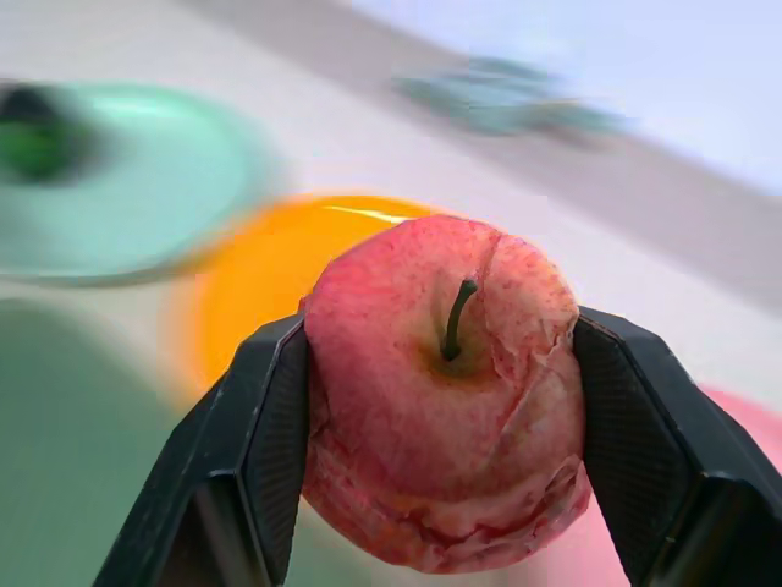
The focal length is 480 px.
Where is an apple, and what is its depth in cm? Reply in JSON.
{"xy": [446, 455], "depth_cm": 7.5}
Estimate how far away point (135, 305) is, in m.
0.257
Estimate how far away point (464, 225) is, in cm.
9.7
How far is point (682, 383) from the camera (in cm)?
6.6
